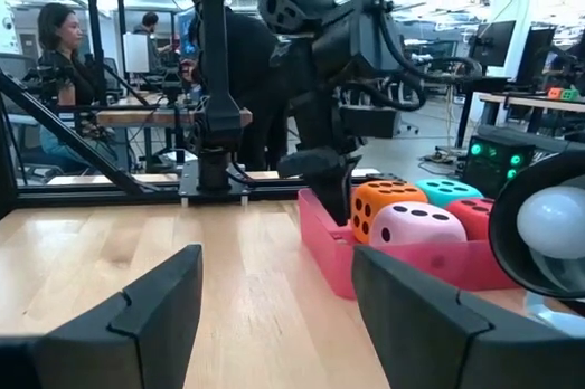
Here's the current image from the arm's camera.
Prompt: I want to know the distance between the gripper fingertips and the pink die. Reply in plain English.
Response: From the fingertips, the distance to the pink die comes to 12.9 inches.

